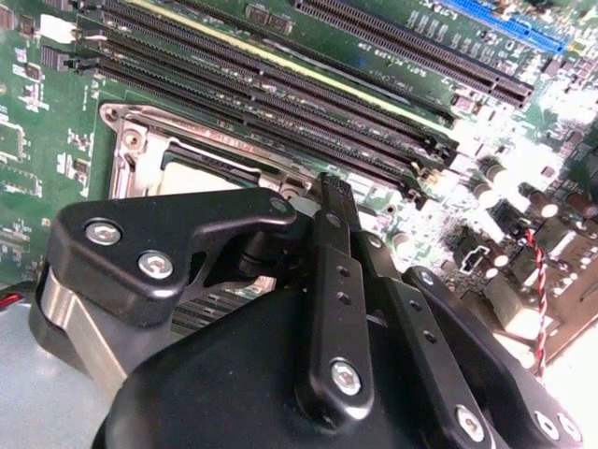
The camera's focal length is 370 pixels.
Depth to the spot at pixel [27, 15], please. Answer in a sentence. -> The z-distance from the camera to the spot at pixel [27, 15] is 0.135 m.
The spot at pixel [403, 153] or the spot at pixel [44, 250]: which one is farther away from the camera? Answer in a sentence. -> In terms of distance to the camera, between the spot at pixel [403, 153] and the spot at pixel [44, 250] the larger belongs to the spot at pixel [44, 250].
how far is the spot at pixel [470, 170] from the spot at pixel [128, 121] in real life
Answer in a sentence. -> Taking depth into account, the spot at pixel [128, 121] and the spot at pixel [470, 170] are 0.142 m apart.
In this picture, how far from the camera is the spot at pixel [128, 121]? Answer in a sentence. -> The z-distance from the camera to the spot at pixel [128, 121] is 0.147 m.
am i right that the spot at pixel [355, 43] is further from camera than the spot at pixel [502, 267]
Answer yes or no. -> No
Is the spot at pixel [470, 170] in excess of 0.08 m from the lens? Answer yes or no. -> Yes
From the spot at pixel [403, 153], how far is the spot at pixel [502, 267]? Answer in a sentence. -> The straight-line distance between the spot at pixel [403, 153] and the spot at pixel [502, 267] is 0.080 m.
